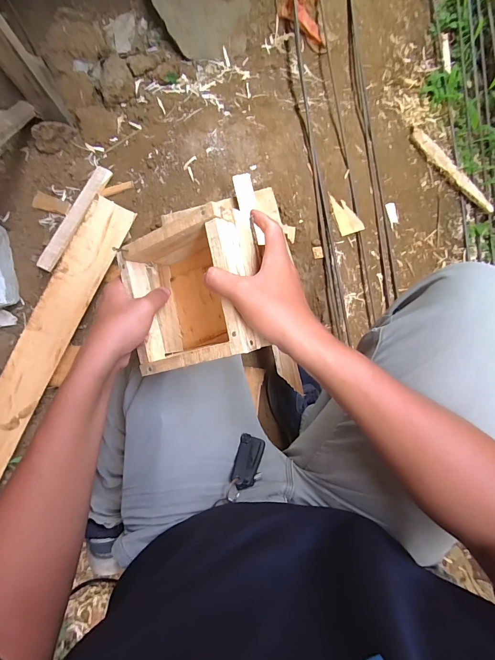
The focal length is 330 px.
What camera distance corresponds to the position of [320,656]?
0.173m

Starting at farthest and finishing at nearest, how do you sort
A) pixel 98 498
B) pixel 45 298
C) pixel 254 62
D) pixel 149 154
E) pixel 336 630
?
pixel 254 62, pixel 149 154, pixel 45 298, pixel 98 498, pixel 336 630

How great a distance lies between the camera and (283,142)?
78.2cm

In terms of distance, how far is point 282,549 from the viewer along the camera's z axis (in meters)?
0.251

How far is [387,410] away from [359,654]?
0.543 ft

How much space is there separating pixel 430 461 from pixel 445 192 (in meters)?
0.832

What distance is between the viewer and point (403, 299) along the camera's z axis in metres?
0.376

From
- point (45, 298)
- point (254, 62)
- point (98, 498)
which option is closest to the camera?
point (98, 498)

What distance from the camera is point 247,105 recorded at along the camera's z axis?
0.819 metres

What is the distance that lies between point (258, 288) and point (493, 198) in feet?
2.916

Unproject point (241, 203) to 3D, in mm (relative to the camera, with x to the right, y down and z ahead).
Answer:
(-11, -239, 624)

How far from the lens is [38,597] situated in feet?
0.856

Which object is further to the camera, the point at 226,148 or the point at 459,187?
the point at 459,187

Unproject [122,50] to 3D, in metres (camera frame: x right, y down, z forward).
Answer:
(-0.323, -0.719, 0.849)

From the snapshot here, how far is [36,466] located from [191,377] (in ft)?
0.638

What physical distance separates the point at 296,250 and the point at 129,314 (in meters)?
0.492

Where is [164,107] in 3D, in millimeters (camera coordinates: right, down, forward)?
(-201, -540, 800)

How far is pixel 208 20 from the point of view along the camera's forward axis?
0.825 meters

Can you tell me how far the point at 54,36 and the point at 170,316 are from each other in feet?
2.842

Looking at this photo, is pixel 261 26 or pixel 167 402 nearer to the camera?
pixel 167 402

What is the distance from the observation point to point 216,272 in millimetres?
308

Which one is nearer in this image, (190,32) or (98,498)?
(98,498)

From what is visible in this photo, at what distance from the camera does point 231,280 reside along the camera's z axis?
0.994 ft
